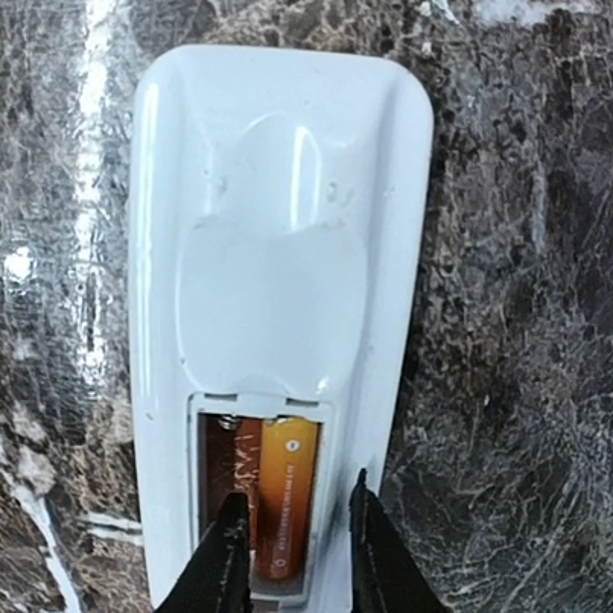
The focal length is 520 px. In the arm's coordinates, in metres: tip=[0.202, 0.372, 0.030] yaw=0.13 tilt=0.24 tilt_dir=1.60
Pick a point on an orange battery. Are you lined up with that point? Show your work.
Orange battery: pixel (289, 438)
Where the gripper would land: (299, 513)
Offset right in the picture ≈ -0.001 m
Offset up in the picture ≈ 0.021 m
Picture right, in the arm's axes = (cos(yaw), sin(yaw)) = (cos(0.13), sin(0.13)) = (0.992, 0.130)
Picture up, in the arm's axes = (-sin(yaw), cos(yaw)) = (-0.130, 0.992)
Move = offset right × picture right + offset up × picture up = -0.001 × (0.992, 0.130) + 0.021 × (-0.130, 0.992) = (-0.004, 0.021) m
Goal = tip + move = (0.202, 0.372) + (-0.004, 0.021) = (0.198, 0.393) m
Distance to move = √((-0.004)² + 0.021²) = 0.021 m
Lined up (within 0.02 m)? 0.021 ≥ 0.02, so no
